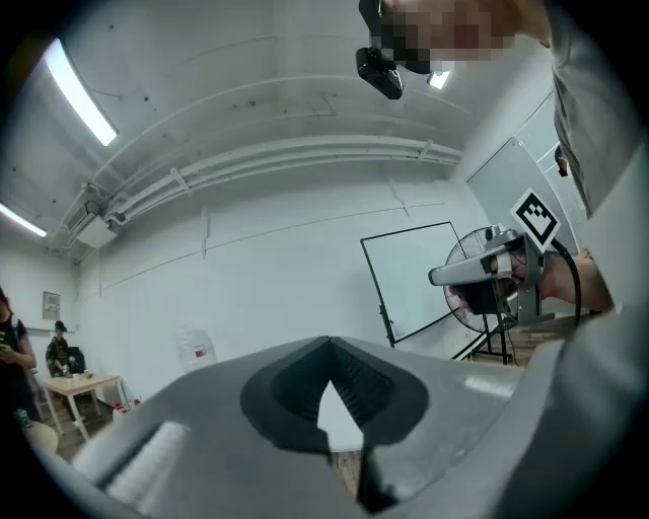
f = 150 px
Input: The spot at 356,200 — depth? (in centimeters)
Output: 174.5 centimeters
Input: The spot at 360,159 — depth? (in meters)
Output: 1.526 meters
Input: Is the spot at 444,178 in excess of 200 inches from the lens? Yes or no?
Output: no
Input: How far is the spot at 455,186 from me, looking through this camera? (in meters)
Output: 1.906 meters
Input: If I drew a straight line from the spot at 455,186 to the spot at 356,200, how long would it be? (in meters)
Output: 1.833 meters
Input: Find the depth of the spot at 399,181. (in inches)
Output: 74.7 inches
